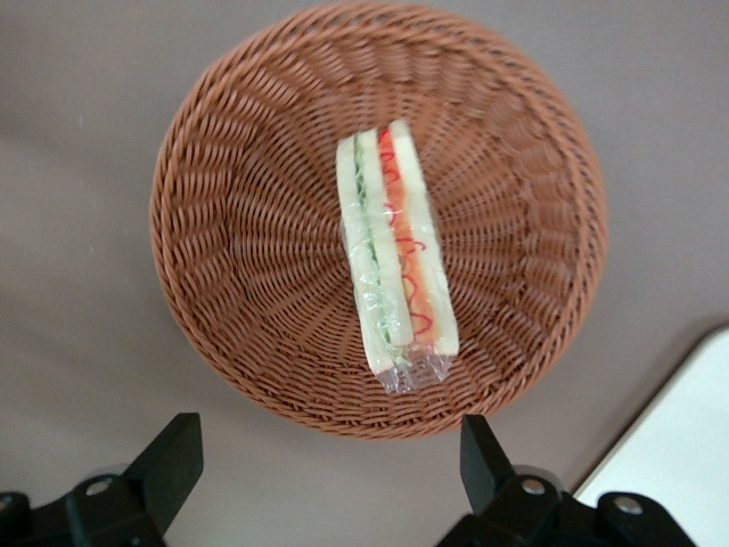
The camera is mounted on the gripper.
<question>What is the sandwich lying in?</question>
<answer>A brown woven basket</answer>
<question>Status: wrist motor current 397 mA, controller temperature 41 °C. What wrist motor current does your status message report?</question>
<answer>397 mA</answer>
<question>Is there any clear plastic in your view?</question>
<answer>Yes, there is.</answer>
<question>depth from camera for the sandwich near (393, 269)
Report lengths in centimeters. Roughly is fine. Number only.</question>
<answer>24</answer>
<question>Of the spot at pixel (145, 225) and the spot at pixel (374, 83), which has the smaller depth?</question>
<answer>spot at pixel (374, 83)</answer>
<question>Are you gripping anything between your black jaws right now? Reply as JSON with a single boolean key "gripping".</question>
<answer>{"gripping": false}</answer>
